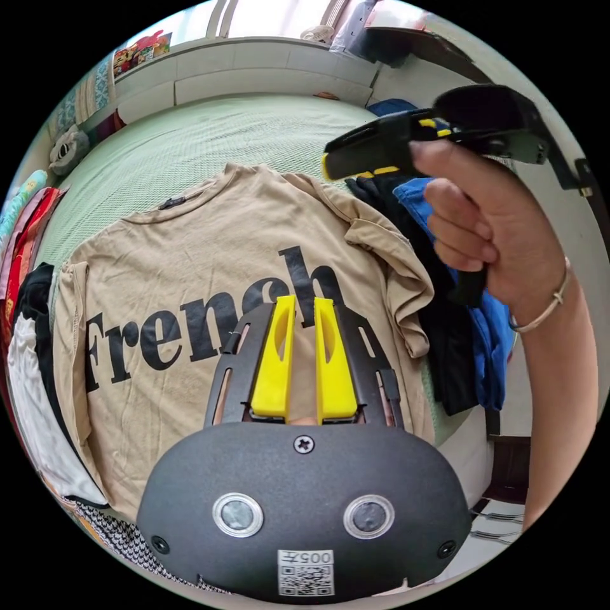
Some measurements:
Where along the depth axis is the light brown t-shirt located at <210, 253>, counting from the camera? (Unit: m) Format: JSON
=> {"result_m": 0.216}
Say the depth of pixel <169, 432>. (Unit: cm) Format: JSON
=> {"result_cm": 14.6}
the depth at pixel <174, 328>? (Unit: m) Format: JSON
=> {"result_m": 0.182}
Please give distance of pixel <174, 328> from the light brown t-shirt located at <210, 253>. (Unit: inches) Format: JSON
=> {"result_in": 4.3}
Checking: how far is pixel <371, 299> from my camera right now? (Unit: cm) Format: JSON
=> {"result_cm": 23.5}
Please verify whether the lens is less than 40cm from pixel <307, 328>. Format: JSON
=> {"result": true}
